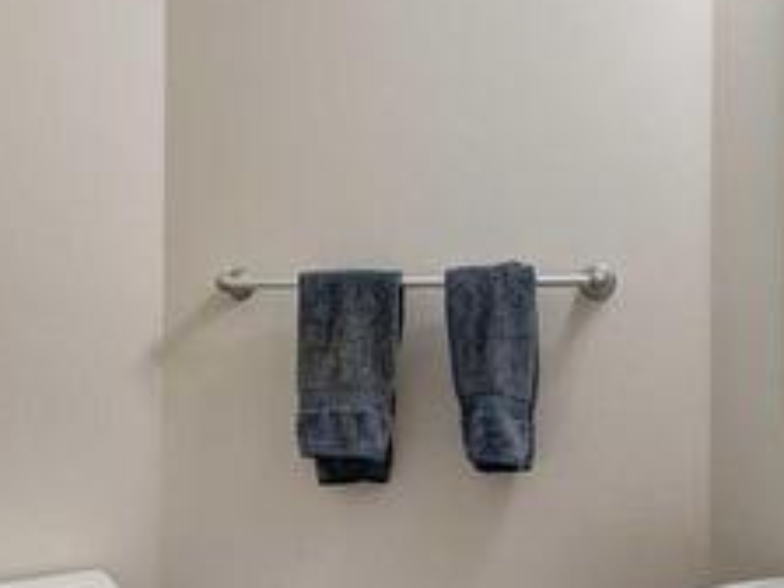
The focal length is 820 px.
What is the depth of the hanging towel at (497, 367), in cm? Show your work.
Edge pixels: (489, 263), (497, 473)
Actual span ≈ 29.3 cm
Span in the image = sqrt((497 - 489)^2 + (473 - 263)^2) = 210 px
Depth = focal length * actual span / span in the image = 820 * 29.3 / 210 = 114.4 cm
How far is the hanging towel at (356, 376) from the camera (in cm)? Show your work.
Edge pixels: (350, 269), (350, 485)
Actual span ≈ 30.8 cm
Span in the image = 485 - 269 = 216 px
Depth = focal length * actual span / span in the image = 820 * 30.8 / 216 = 116.9 cm
